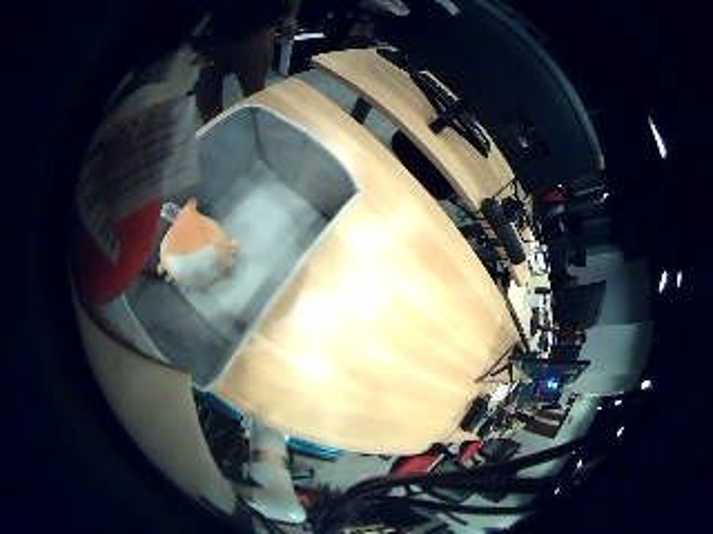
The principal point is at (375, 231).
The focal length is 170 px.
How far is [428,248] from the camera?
0.445 meters

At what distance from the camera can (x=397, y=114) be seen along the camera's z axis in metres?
0.397

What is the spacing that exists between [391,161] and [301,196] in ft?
0.888

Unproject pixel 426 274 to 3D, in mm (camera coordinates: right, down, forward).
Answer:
(145, 84, 429)

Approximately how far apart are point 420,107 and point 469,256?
536mm

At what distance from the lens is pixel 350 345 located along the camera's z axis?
323 mm

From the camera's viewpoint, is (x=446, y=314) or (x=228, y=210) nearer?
(x=228, y=210)

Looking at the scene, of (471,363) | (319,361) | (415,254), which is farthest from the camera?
(471,363)

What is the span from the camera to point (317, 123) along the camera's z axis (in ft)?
1.208

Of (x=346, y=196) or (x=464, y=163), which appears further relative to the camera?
(x=464, y=163)

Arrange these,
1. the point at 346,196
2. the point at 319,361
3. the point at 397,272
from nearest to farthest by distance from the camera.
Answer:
the point at 346,196 < the point at 319,361 < the point at 397,272

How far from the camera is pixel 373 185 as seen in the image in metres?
0.405

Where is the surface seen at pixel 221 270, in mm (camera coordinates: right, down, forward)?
(-243, 44, 207)

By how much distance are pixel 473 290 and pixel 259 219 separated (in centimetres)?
63.8

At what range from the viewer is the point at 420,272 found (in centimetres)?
42.1

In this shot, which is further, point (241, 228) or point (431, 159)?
point (431, 159)

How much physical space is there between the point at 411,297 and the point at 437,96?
71.1 cm

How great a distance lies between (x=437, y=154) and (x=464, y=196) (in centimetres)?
15.6

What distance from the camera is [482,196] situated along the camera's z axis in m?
0.498

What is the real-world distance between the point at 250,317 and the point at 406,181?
1.613 feet

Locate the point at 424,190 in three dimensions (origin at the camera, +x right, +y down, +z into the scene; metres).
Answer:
(0.156, -0.159, 0.474)

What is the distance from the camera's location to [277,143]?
0.730ft

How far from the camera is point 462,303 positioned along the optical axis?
18.61 inches
